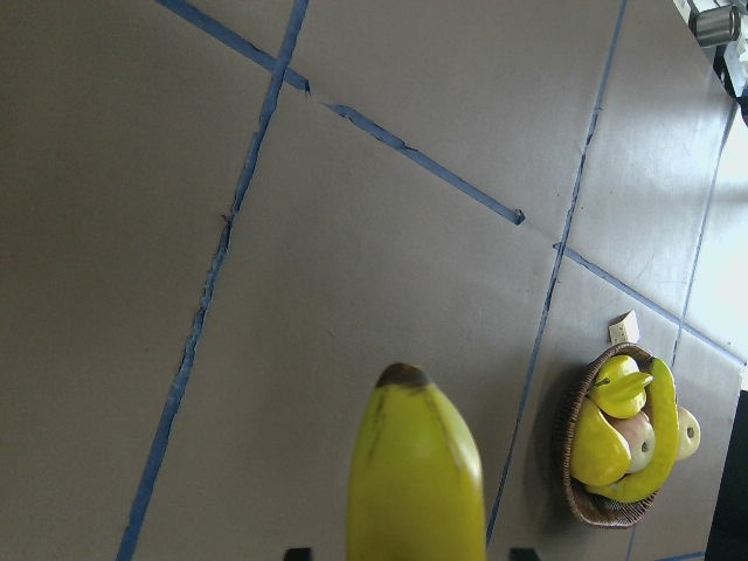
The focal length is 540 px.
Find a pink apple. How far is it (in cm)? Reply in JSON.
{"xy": [635, 429], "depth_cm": 64.1}
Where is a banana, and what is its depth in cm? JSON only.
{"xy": [416, 473], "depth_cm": 13.9}
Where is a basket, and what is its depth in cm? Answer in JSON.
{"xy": [598, 511], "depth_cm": 67.3}
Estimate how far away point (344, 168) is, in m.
0.416
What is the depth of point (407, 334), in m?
0.478
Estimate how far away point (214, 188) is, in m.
0.351
